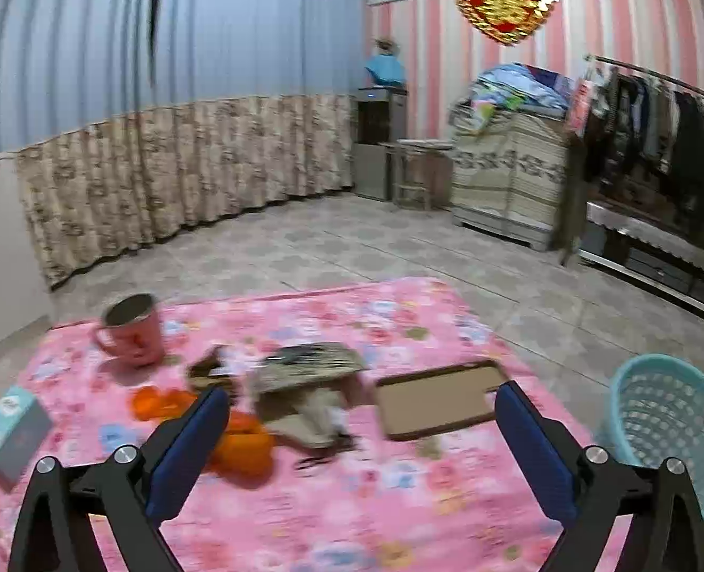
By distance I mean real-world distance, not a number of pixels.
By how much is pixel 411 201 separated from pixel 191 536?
272.7cm

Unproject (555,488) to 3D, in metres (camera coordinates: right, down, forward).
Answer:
(0.050, 0.049, 0.058)

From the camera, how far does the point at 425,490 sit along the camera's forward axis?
219 millimetres

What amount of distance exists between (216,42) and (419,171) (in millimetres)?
1934

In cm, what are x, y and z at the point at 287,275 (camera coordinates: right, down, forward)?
(-31.5, -5.0, 158.2)

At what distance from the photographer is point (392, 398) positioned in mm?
308

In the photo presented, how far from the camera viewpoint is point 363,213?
8.186 ft

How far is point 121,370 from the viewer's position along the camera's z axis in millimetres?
332

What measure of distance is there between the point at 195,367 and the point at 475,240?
1.976 m

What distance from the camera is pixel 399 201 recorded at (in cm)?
269.2

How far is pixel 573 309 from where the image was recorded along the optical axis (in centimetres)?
127.6

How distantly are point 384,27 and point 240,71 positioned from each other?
1.439 metres

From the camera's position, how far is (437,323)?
0.415m

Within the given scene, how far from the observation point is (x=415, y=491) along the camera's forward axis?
21.8 cm

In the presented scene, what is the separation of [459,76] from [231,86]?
177.2cm

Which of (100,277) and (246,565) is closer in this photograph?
(246,565)

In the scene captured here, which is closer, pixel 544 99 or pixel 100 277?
pixel 544 99

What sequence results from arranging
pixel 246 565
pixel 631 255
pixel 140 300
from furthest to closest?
1. pixel 631 255
2. pixel 140 300
3. pixel 246 565

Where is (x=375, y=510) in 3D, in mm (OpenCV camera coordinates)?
(17, 167, 204)

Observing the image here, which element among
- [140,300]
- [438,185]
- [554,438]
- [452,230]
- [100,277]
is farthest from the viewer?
[438,185]

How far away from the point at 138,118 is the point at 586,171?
289.4 cm

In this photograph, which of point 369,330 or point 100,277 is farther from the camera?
point 100,277

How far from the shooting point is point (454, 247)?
6.174 ft
